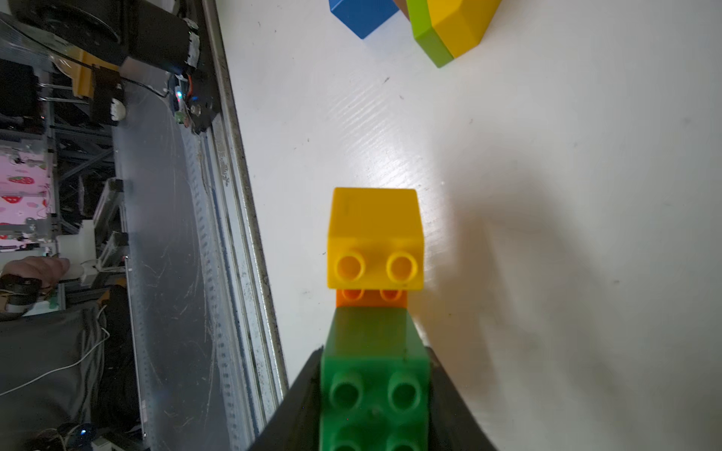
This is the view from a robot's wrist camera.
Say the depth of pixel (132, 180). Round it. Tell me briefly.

Somewhere near 21 inches.

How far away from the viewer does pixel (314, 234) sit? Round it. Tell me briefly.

About 8 inches from the camera.

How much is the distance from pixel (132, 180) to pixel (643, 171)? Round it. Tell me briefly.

29 inches

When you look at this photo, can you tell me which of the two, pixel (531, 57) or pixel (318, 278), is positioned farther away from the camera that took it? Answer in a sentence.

Pixel (318, 278), it's more distant.

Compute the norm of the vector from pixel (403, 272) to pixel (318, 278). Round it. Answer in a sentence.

It comes to 5 inches.

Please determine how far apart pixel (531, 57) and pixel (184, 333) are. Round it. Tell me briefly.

Just about 19 inches.

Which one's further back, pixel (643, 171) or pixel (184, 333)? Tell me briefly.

Farther: pixel (184, 333)

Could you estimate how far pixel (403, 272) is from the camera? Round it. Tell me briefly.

Looks like 3 inches.

